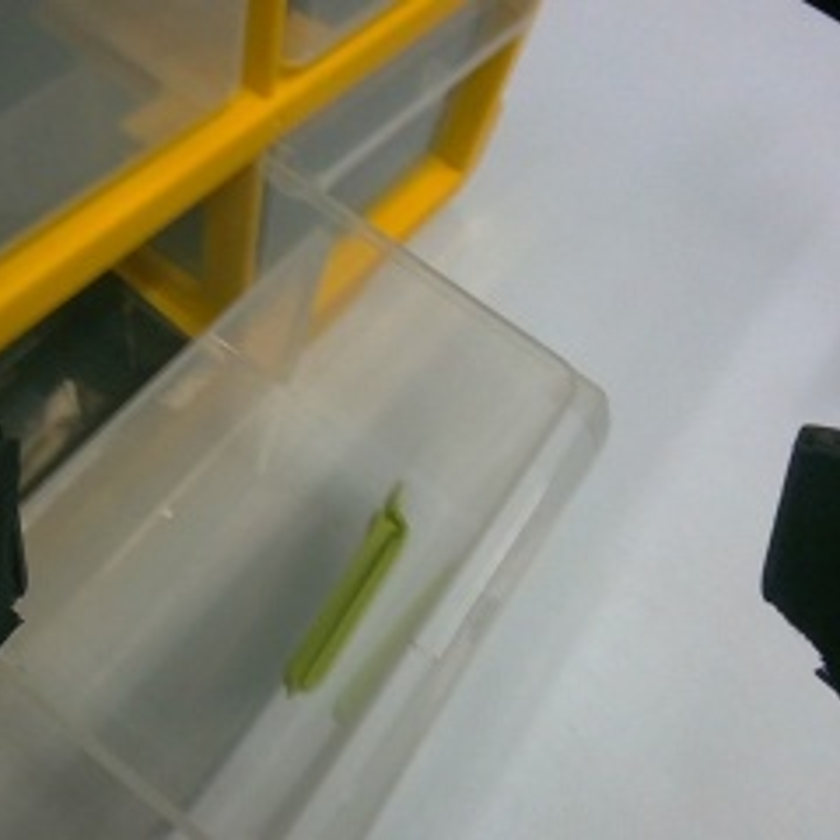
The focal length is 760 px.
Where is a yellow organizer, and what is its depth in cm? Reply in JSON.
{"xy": [36, 264], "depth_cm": 13.5}
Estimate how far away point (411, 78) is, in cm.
20.2
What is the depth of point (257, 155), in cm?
17.4
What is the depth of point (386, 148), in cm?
25.0
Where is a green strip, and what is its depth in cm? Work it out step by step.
Pixel: (344, 589)
Edges: (296, 691), (401, 509)
Size in pixels = √((401 - 296)² + (691 - 509)²) = 210 px
Actual size ≈ 5.8 cm
Distance from the camera = focal length · actual size / size in pixels = 760 · 5.8 / 210 = 21.0 cm
